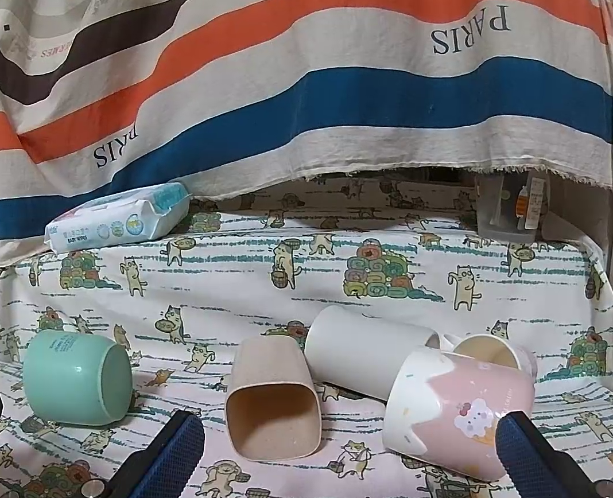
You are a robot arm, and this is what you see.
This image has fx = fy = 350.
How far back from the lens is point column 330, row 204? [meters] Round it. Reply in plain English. In camera coordinates, point column 330, row 204 has a depth of 0.52 m.
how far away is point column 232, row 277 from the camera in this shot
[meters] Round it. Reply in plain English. From the viewpoint of this photo, point column 232, row 277 is 0.39 m away.
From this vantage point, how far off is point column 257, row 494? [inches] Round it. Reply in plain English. Point column 257, row 494 appears at a camera distance of 8 in.
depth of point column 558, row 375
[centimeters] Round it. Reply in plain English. The distance from the camera to point column 558, row 375 is 34 cm.
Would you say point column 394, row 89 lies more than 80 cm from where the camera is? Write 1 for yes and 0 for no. 0
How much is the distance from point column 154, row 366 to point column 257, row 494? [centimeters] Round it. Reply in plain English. The vector from point column 154, row 366 to point column 257, row 494 has a length of 26 cm.
